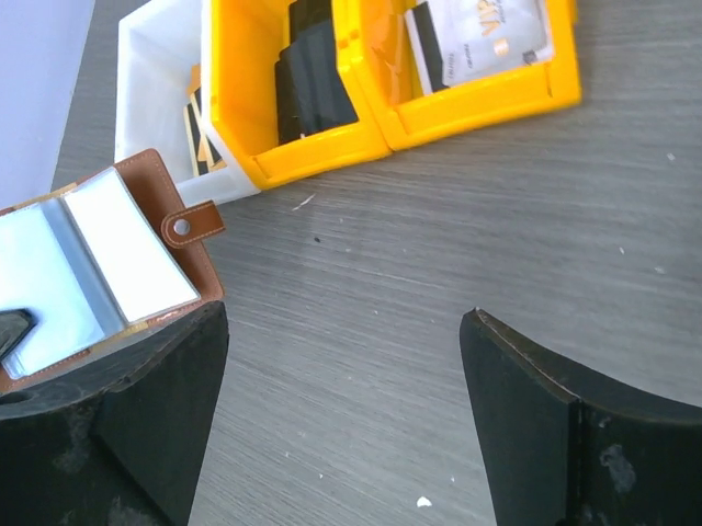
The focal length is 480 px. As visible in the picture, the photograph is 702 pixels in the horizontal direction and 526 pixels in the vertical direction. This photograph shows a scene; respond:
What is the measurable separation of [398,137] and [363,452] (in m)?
0.222

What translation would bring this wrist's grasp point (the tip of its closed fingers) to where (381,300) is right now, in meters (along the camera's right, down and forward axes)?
(0.025, 0.010, 0.198)

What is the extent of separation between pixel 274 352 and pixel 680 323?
282 millimetres

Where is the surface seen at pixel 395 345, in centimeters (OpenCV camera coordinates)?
(3.1, 5.9, 33.7)

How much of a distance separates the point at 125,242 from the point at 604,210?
11.33 inches

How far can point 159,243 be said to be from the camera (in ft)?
0.933

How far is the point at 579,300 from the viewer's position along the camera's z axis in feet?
0.914

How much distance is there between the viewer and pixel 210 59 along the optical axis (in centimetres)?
35.5

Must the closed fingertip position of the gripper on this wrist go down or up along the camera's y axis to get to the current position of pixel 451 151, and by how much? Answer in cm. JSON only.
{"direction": "up", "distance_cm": 9.5}

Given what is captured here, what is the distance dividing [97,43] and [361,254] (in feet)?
1.628

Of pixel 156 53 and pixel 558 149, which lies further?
pixel 156 53

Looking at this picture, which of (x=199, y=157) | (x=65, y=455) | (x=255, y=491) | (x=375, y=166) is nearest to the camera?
(x=65, y=455)

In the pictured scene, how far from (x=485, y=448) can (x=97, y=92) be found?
64.0 cm

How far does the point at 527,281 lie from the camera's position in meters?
0.296

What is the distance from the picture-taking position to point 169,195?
0.963 ft

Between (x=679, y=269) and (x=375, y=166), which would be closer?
(x=679, y=269)

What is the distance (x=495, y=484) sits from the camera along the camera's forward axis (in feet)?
0.376

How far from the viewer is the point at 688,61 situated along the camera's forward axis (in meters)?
0.264

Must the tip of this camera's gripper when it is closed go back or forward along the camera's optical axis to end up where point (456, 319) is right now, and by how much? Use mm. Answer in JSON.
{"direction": "forward", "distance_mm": 167}

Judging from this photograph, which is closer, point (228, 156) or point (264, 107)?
point (228, 156)

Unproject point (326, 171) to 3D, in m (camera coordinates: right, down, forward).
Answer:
(-0.020, -0.075, 0.387)

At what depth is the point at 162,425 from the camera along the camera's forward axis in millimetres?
100

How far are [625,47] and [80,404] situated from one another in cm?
33.0

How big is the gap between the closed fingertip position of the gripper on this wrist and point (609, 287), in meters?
0.194

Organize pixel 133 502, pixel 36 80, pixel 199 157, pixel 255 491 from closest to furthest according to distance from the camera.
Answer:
pixel 133 502 < pixel 255 491 < pixel 199 157 < pixel 36 80

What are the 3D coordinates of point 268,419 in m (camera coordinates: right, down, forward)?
(-0.068, 0.128, 0.389)

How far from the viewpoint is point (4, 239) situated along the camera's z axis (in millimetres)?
285
